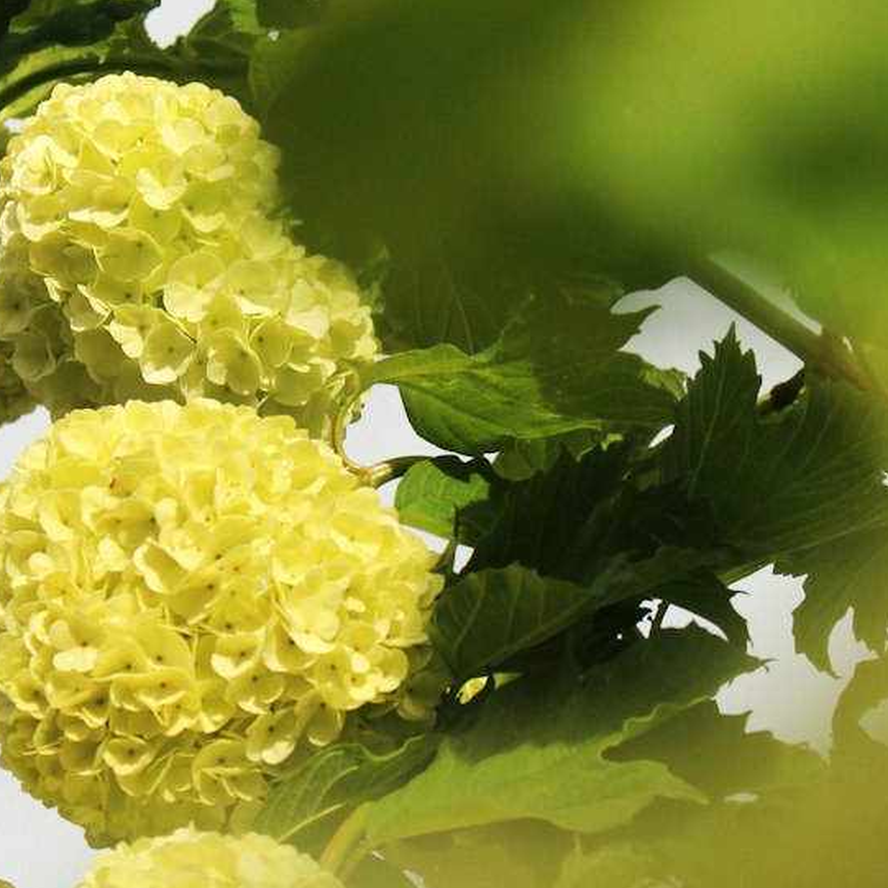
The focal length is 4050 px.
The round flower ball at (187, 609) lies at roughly 63.4 centimetres from the camera.
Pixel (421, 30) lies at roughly 30.6 centimetres from the camera.
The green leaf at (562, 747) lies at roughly 60.9 centimetres from the camera.
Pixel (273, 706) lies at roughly 63.2 centimetres from the camera.
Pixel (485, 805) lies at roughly 60.0 centimetres from the camera.
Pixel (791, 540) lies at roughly 64.4 centimetres from the camera.
